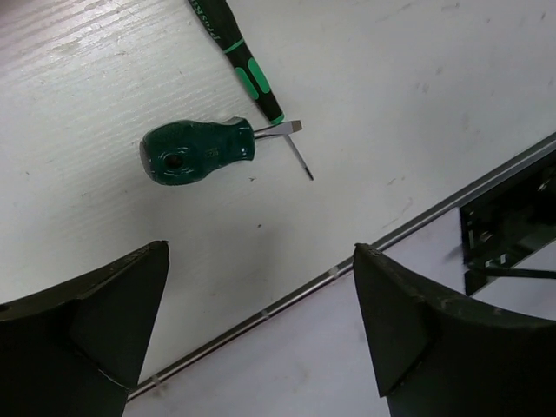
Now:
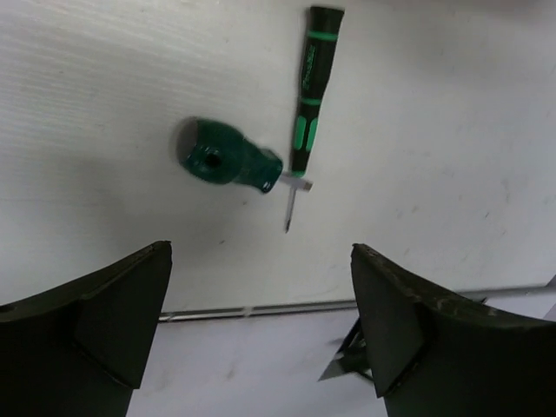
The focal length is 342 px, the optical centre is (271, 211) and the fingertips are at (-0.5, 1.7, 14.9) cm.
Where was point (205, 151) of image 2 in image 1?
[161, 158]
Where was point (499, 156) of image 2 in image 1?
out of view
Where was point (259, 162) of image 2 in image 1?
[222, 134]
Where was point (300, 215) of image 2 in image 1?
[313, 155]
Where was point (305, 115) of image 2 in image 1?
[238, 64]
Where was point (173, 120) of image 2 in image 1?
[135, 150]
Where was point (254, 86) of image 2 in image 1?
[176, 72]
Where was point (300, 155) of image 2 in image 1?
[265, 101]
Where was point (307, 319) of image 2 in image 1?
[400, 249]
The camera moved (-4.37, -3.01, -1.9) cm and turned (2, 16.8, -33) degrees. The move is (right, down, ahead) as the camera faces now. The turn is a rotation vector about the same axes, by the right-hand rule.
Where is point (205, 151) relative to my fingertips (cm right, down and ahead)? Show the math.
In image 1: (161, 158)
Lens distortion: small
With the camera's turn undone = (161, 158) rotated by (-2, -16.8, 33) degrees = (95, 75)
Shift in x = 95 − 205 = -110 px
Pixels from centre = 95 − 271 = -176 px
Depth = (focal length × move right − pixels from centre × move ahead) / shift = (342 × (-4.37) − (-176) × (-1.9)) / (-110) = (-1494.54 − 334.4) / (-110) = -1828.94 / (-110) = 16.6 cm
Right of the camera = (x − centre x) × depth / focal length = (205 − 271) × 16.6 / 342 = -3.2 cm
Down from the camera = (y − centre y) × depth / focal length = (151 − 211) × 16.6 / 342 = -2.9 cm
Offset = (right, down, depth) − fingertips = (-3.2, -2.9, 16.6) − (-0.5, 1.7, 14.9) = (-2.7, -4.6, 1.7) cm
If I closed now, would that point be between the fingertips? no
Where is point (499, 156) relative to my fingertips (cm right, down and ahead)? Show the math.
In image 1: out of view, so can't triangulate
Depth ≈ 29.8 cm
Right of the camera ≈ 20.1 cm
Down from the camera ≈ -4.9 cm
Offset = (right, down, depth) − fingertips = (20.1, -4.9, 29.8) − (-0.5, 1.7, 14.9) = (20.6, -6.6, 14.9) cm
If I closed now, would that point be between the fingertips? no
